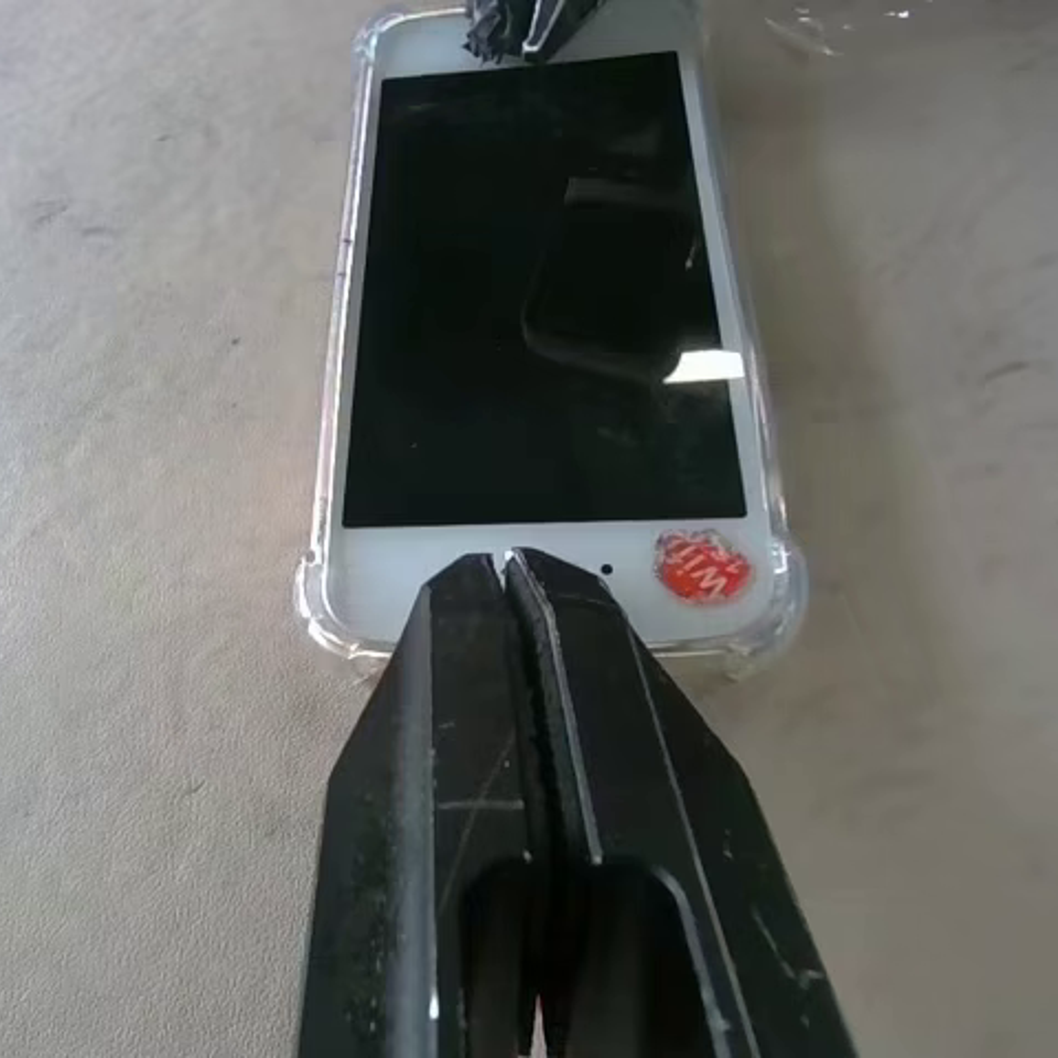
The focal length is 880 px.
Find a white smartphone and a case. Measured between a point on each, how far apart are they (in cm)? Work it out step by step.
White smartphone: pixel (545, 384), depth ~ 11.8 cm
Case: pixel (741, 651), depth ~ 10.0 cm
Offset in the image plane ~ 3.9 cm
Depth offset = 11.8 - 10.0 = 1.8 cm
Straight-line distance = sqrt(offset in the image plane**2 + depth offset**2) = sqrt(3.9**2 + 1.8**2) = 4.3 cm
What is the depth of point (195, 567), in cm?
11.9
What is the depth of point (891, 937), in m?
0.085
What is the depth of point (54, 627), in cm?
11.7
